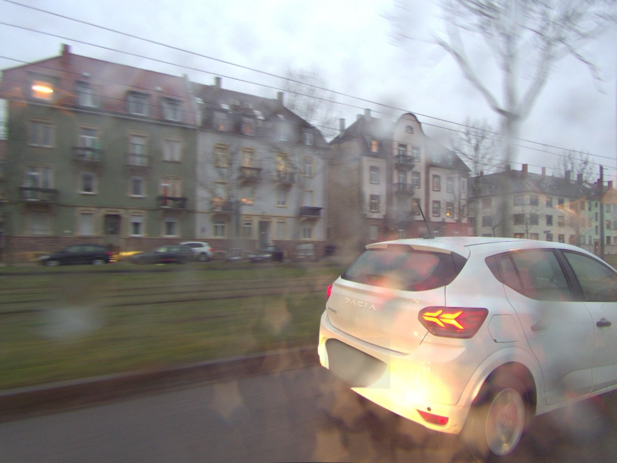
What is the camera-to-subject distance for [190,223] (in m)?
36.4

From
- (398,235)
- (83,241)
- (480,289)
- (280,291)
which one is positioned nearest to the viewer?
(480,289)

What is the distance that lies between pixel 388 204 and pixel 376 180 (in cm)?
326

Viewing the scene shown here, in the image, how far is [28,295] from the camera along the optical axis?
8572 millimetres

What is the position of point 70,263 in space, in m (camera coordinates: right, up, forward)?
(-14.14, -1.83, 22.90)

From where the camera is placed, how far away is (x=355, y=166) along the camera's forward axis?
47.6m

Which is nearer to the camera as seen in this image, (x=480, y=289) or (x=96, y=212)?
(x=480, y=289)

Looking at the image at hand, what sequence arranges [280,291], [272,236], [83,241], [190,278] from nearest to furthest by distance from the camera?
[280,291], [190,278], [83,241], [272,236]

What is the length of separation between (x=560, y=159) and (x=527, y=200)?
35489 mm

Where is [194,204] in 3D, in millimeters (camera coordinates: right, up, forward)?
(-10904, 2477, 36528)

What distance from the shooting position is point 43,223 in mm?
31017

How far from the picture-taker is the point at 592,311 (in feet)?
10.2

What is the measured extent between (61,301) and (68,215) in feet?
91.9

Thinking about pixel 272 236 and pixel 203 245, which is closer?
pixel 203 245

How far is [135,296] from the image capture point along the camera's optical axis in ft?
28.3

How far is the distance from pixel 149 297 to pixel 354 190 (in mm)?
40619

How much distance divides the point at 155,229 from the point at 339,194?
24.3 metres

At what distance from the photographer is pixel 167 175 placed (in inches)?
1404

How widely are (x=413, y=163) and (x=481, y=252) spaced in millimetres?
49950

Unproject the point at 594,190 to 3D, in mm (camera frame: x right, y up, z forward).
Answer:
(23903, 3308, 31265)

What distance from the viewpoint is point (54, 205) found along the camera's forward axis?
102ft

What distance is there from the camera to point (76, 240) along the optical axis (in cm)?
3190

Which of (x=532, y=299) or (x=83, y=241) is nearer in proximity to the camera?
(x=532, y=299)
